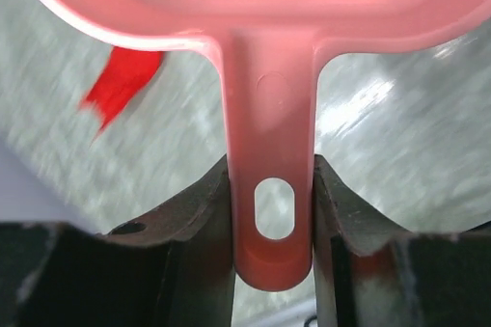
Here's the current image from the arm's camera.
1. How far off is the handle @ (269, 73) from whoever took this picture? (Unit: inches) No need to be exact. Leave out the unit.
4
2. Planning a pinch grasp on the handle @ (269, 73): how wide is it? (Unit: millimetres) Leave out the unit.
25
